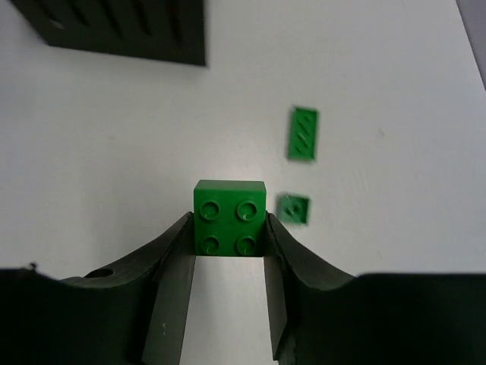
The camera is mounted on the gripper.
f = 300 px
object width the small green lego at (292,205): 33 mm
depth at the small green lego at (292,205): 334 mm
